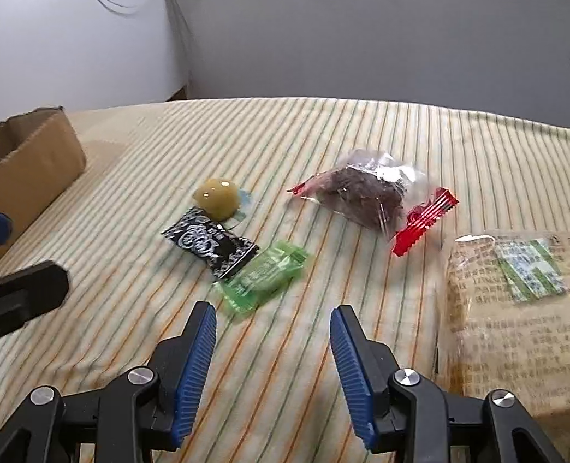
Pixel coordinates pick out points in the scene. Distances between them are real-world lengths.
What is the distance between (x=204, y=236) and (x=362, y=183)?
88 millimetres

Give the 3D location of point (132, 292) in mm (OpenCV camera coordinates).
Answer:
(-82, 33, 167)

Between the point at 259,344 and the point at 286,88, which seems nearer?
the point at 259,344

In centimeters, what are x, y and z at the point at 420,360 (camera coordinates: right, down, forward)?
(5.7, 5.4, 12.6)

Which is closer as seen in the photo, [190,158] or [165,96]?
[190,158]

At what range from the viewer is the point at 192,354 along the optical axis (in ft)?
0.29

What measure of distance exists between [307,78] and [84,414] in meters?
0.75

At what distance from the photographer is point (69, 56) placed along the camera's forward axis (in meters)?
0.41

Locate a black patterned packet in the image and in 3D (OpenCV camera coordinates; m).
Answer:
(207, 243), at (-0.041, 0.006, 0.174)

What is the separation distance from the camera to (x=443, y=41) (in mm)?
547

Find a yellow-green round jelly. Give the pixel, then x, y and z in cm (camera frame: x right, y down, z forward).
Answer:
(215,196), at (-4.0, -2.0, 19.5)

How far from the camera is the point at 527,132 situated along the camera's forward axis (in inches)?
9.13

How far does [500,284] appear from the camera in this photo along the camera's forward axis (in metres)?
0.11

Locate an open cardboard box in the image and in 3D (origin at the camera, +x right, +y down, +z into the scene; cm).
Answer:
[11, 170], at (-20.7, -4.6, 19.0)

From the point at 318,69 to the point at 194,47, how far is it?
11.83 inches

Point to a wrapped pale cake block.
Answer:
(546,313)

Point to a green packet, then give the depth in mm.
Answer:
(265, 277), 165 mm

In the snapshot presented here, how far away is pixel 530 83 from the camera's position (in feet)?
1.75

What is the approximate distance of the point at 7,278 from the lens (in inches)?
3.28

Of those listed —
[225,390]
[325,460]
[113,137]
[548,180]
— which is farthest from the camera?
[113,137]

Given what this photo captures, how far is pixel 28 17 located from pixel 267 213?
0.49 meters

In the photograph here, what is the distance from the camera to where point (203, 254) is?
172 mm
